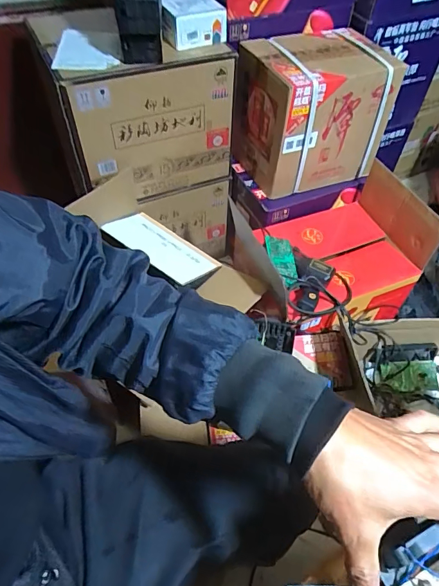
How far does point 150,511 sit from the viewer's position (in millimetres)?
498

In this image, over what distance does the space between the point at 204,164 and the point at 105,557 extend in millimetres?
881

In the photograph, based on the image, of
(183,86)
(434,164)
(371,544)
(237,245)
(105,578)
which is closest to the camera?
(371,544)

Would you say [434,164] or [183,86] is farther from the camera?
[434,164]

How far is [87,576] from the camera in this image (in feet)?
1.517

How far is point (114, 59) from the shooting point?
845mm

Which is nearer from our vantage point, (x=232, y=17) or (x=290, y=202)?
(x=232, y=17)

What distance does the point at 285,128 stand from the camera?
91.9 cm

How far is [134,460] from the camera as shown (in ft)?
1.797

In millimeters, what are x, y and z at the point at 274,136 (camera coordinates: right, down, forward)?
(126, -350, 937)

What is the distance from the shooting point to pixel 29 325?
312 mm

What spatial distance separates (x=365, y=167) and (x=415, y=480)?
39.87 inches

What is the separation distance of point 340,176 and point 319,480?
0.962 meters

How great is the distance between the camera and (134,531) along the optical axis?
0.487 m

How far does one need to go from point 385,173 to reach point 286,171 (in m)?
0.249

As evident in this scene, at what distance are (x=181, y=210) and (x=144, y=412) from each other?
0.600m

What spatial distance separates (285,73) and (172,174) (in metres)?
0.352

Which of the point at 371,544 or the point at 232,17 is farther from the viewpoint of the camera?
the point at 232,17

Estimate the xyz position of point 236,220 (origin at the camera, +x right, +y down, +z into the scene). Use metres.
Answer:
(0.042, -0.168, 0.966)

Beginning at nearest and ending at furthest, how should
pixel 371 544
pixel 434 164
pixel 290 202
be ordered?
1. pixel 371 544
2. pixel 290 202
3. pixel 434 164

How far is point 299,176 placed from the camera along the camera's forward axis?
1.040m

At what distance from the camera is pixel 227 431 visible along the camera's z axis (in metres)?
0.749

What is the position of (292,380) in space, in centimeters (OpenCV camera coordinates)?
(5.3, 6.4, 29.8)
